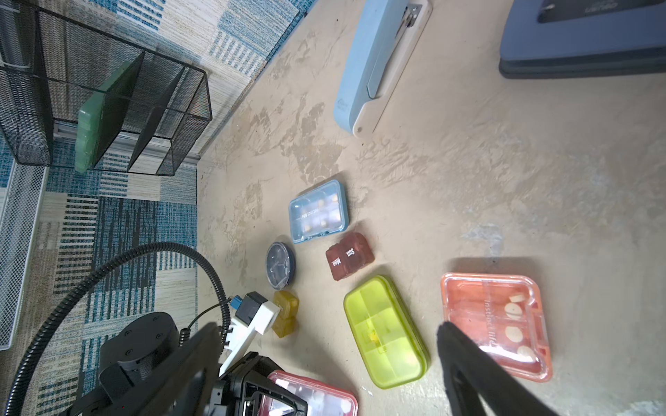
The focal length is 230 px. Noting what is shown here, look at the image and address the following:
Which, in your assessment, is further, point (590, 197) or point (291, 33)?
point (291, 33)

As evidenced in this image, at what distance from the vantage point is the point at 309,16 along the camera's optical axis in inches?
16.62

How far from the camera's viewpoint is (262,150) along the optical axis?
0.51m

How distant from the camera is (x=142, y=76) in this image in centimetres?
53.7

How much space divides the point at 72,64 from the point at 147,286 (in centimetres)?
54.2

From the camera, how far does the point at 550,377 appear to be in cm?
17.0

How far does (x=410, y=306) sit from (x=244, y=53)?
57.9cm

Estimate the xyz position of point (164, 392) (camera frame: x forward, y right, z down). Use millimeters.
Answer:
(65, -46, 48)

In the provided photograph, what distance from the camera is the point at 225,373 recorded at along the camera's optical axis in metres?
0.28

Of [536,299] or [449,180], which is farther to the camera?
[449,180]

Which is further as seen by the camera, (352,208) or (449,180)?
(352,208)

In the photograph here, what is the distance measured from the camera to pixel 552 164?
18.8cm

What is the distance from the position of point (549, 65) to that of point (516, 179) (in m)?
0.08

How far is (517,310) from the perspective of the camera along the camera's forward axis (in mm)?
183

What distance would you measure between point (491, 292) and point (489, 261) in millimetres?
27

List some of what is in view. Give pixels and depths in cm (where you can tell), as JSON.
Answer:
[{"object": "round black pillbox", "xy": [280, 265], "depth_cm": 39.3}, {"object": "amber pillbox", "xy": [284, 313]}, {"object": "pink pillbox", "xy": [316, 396], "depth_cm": 29.9}, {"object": "grey-blue block", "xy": [583, 39], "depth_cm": 15.6}, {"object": "pale-blue stapler", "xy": [378, 68], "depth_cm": 26.4}, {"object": "orange pillbox", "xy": [495, 328], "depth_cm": 19.0}]

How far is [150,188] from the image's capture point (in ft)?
2.51

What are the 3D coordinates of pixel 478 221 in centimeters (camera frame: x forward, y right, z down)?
(22.0, 14.0, 1.3)
